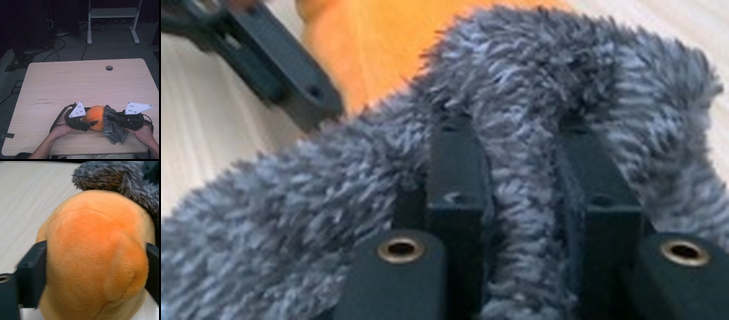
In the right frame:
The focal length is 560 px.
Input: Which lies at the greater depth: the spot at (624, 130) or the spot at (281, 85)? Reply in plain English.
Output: Looking at the spot at (624, 130) and the spot at (281, 85), the one further back is the spot at (281, 85).
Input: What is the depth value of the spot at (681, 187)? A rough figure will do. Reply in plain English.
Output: Relative to the camera, the spot at (681, 187) sits at a depth of 4 inches.
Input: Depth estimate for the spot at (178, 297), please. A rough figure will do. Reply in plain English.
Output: The estimated depth of the spot at (178, 297) from the camera is 3 inches.
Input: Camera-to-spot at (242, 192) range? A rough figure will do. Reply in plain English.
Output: From the lens, the spot at (242, 192) is about 3 inches away.
